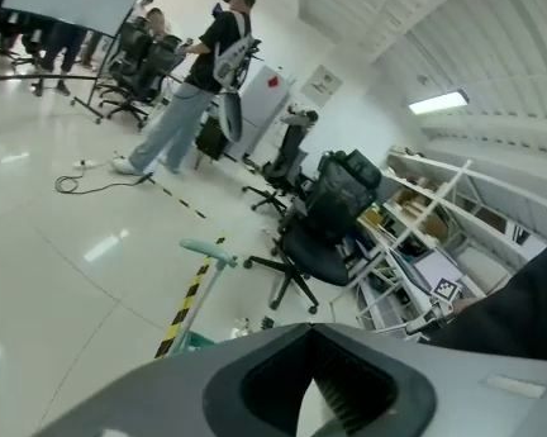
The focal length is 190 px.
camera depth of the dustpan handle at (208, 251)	0.39 m
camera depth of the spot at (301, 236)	1.30 m
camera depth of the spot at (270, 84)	2.74 m
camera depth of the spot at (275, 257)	1.74 m
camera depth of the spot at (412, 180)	2.58 m
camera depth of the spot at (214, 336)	0.87 m
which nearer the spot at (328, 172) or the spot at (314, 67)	The spot at (328, 172)
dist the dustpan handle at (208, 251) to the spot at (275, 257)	1.39 m
